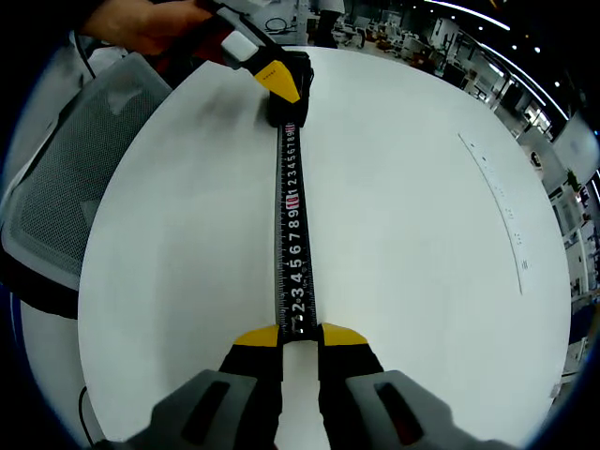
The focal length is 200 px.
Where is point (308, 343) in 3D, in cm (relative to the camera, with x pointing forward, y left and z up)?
(12.1, -0.4, -7.6)

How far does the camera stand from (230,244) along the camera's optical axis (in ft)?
0.490

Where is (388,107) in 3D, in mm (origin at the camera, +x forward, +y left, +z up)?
(255, -138, 203)

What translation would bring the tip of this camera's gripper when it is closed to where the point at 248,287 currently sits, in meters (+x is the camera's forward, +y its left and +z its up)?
(0.011, 0.044, 0.021)

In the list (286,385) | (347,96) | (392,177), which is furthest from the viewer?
(347,96)

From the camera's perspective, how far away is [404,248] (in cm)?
15.6

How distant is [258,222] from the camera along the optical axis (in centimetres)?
15.8

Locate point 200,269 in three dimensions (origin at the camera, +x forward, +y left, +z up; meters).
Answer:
(0.139, 0.082, -0.030)

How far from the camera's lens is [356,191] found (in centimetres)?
17.6

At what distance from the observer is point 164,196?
0.166 m

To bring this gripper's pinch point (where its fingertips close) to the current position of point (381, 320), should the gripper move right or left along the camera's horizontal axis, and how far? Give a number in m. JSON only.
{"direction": "right", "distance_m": 0.054}

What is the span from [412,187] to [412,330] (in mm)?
142

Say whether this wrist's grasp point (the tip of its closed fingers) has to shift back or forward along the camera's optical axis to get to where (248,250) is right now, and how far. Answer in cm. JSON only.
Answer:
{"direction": "forward", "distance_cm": 2.3}

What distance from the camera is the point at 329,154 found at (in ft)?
0.638

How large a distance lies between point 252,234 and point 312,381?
12.1 cm

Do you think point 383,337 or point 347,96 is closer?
point 383,337

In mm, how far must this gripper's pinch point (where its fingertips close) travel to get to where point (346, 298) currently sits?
33

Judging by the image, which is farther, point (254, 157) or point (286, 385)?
point (254, 157)

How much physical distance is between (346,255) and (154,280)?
16.5cm

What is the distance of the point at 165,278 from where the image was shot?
0.437ft

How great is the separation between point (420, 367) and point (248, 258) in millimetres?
168

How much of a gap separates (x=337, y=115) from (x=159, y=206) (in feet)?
0.785

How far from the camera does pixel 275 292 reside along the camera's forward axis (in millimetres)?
136

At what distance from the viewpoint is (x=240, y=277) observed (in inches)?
5.49

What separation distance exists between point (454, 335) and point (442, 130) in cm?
31.8

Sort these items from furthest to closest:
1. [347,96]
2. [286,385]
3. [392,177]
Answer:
[347,96] → [392,177] → [286,385]

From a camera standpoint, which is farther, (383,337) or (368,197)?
(368,197)
